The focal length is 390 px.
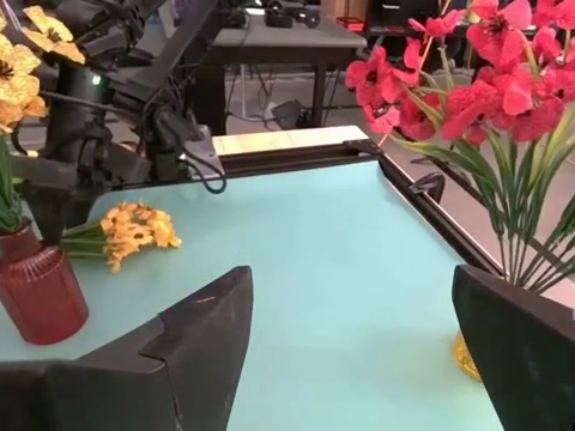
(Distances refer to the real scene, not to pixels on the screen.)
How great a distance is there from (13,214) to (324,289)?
31.0cm

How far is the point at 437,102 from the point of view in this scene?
22.4 cm

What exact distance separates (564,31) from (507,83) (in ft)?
0.12

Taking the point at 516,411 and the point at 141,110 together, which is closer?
the point at 516,411

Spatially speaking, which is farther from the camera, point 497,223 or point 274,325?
point 274,325

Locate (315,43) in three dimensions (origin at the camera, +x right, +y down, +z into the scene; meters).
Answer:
(0.069, -0.409, 0.922)

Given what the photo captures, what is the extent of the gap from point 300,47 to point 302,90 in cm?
237.1

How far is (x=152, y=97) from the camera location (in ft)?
1.69

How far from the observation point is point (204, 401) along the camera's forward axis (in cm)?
7.3

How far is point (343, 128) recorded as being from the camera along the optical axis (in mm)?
853

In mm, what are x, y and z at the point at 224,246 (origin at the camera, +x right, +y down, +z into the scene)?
(-81, 40, 521)

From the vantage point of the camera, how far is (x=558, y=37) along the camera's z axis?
0.603 feet

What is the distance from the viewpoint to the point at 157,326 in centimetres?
7.1

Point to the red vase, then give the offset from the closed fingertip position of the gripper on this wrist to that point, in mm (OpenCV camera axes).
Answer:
(37, 287), offset (-238, 45, 252)

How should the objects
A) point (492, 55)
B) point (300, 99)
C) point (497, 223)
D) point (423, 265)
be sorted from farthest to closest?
point (300, 99)
point (423, 265)
point (497, 223)
point (492, 55)

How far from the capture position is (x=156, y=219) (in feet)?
1.66

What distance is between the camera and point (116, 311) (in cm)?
43.2

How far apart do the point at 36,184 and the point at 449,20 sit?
366mm
